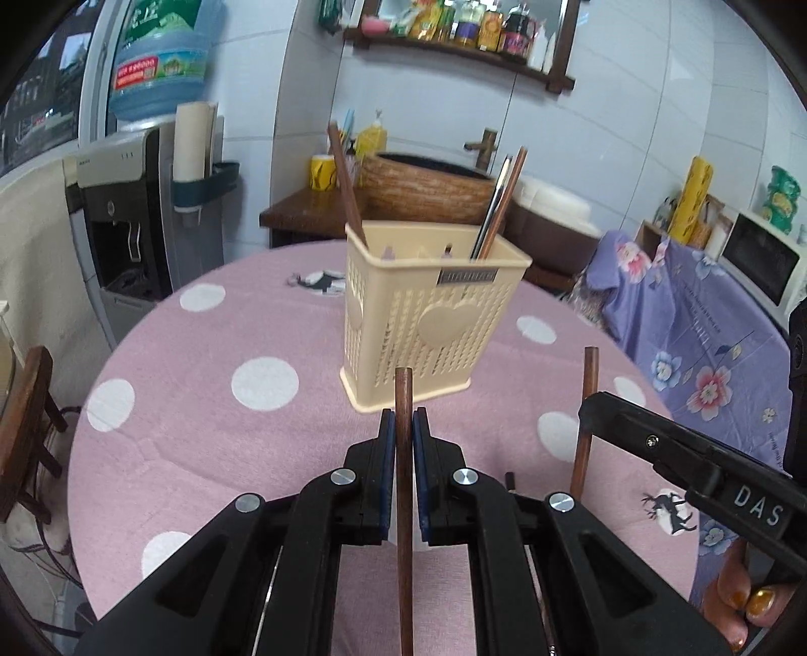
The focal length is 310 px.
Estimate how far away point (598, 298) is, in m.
0.667
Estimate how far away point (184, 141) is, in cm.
38.9
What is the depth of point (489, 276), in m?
0.224
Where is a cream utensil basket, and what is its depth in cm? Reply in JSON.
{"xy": [429, 323], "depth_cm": 23.2}
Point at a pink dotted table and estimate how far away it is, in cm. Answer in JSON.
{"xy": [251, 454], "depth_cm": 22.1}
